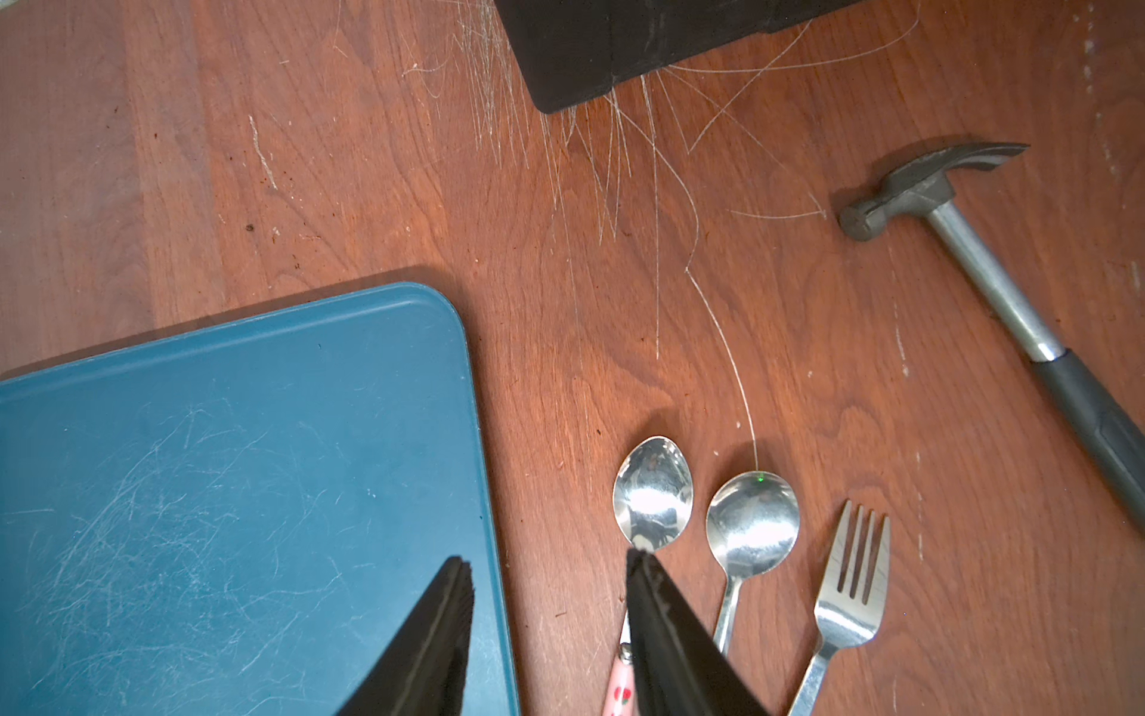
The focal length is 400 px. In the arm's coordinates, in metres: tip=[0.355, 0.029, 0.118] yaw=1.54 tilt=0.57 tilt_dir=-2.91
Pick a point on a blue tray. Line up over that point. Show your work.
Blue tray: at (244, 488)
Going straight down, the gripper lands at: (591, 480)
Offset right in the picture ≈ -0.200 m
Offset up in the picture ≈ -0.012 m
Picture right, in the arm's axes = (cos(yaw), sin(yaw)) = (cos(1.54), sin(1.54)) = (0.031, 1.000)
Picture up, in the arm's axes = (-sin(yaw), cos(yaw)) = (-1.000, 0.031)
Move = offset right × picture right + offset up × picture up = -0.200 × (0.031, 1.000) + (-0.012) × (-1.000, 0.031) = (0.006, -0.200) m
Goal = tip + move = (0.355, 0.029) + (0.006, -0.200) = (0.361, -0.171) m
Length of the move = √(0.006² + (-0.200)²) = 0.200 m
Already lined up (within 0.02 m)? 0.200 ≥ 0.02, so no
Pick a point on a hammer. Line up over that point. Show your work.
Hammer: at (916, 192)
Going straight down, the gripper lands at: (591, 480)
Offset right in the picture ≈ 0.140 m
Offset up in the picture ≈ 0.122 m
Picture right, in the arm's axes = (cos(yaw), sin(yaw)) = (cos(1.54), sin(1.54)) = (0.031, 1.000)
Picture up, in the arm's axes = (-sin(yaw), cos(yaw)) = (-1.000, 0.031)
Move = offset right × picture right + offset up × picture up = 0.140 × (0.031, 1.000) + 0.122 × (-1.000, 0.031) = (-0.118, 0.144) m
Goal = tip + move = (0.355, 0.029) + (-0.118, 0.144) = (0.237, 0.173) m
Length of the move = √((-0.118)² + 0.144²) = 0.186 m
Already lined up (within 0.02 m)? 0.186 ≥ 0.02, so no
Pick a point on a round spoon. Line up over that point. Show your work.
Round spoon: at (753, 511)
Going straight down, the gripper lands at: (591, 480)
Offset right in the picture ≈ 0.071 m
Offset up in the picture ≈ -0.006 m
Picture right, in the arm's axes = (cos(yaw), sin(yaw)) = (cos(1.54), sin(1.54)) = (0.031, 1.000)
Picture up, in the arm's axes = (-sin(yaw), cos(yaw)) = (-1.000, 0.031)
Move = offset right × picture right + offset up × picture up = 0.071 × (0.031, 1.000) + (-0.006) × (-1.000, 0.031) = (0.008, 0.071) m
Goal = tip + move = (0.355, 0.029) + (0.008, 0.071) = (0.363, 0.100) m
Length of the move = √(0.008² + 0.071²) = 0.071 m
Already lined up (within 0.02 m)? 0.071 ≥ 0.02, so no
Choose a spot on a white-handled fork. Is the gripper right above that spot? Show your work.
White-handled fork: at (853, 592)
Going straight down, the gripper lands at: (591, 480)
Offset right in the picture ≈ 0.110 m
Offset up in the picture ≈ -0.036 m
Picture right, in the arm's axes = (cos(yaw), sin(yaw)) = (cos(1.54), sin(1.54)) = (0.031, 1.000)
Picture up, in the arm's axes = (-sin(yaw), cos(yaw)) = (-1.000, 0.031)
Move = offset right × picture right + offset up × picture up = 0.110 × (0.031, 1.000) + (-0.036) × (-1.000, 0.031) = (0.039, 0.109) m
Goal = tip + move = (0.355, 0.029) + (0.039, 0.109) = (0.394, 0.138) m
Length of the move = √(0.039² + 0.109²) = 0.116 m
Lined up (within 0.02 m)? 0.116 ≥ 0.02, so no
